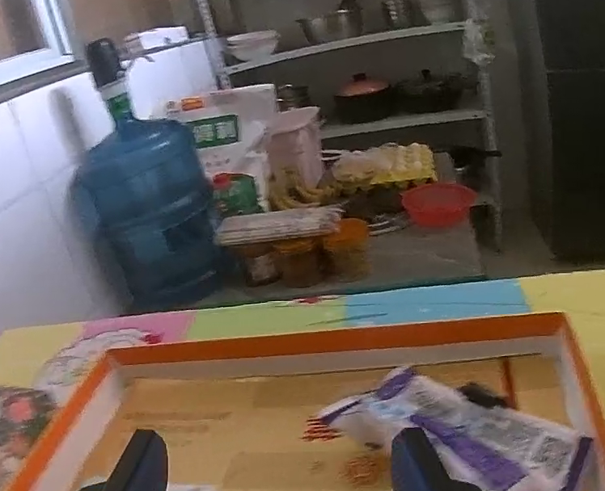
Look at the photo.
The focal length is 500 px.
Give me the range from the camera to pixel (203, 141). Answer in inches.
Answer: 51.9in.
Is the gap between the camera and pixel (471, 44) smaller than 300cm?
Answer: Yes.
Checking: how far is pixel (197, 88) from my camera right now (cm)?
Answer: 171.3cm.
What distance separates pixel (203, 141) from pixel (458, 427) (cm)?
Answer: 122.8cm.
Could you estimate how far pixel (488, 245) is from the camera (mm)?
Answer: 1994mm.
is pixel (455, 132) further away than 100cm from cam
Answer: Yes.
